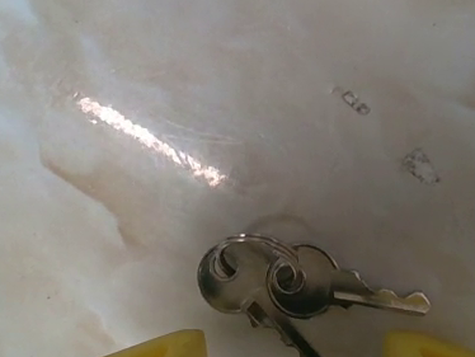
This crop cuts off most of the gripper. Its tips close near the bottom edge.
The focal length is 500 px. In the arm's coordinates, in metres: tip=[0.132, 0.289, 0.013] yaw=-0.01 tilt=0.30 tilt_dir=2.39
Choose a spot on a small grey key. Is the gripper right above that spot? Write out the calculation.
Small grey key: pixel (309, 286)
Going straight down, the gripper lands at: (300, 337)
Error right in the picture ~ 0.001 m
Error up in the picture ~ 0.011 m
Picture right, in the arm's axes = (cos(yaw), sin(yaw)) = (cos(-0.01), sin(-0.01)) = (1.000, -0.010)
Picture up, in the arm's axes = (-sin(yaw), cos(yaw)) = (0.010, 1.000)
Move = error right * picture right + error up * picture up = 0.001 * (1.000, -0.010) + 0.011 * (0.010, 1.000) = (0.001, 0.011) m
Goal = tip + move = (0.132, 0.289) + (0.001, 0.011) = (0.133, 0.300) m
Distance to move = sqrt(0.001**2 + 0.011**2) = 0.011 m
Lined up (within 0.02 m)? 0.011 < 0.02, so yes
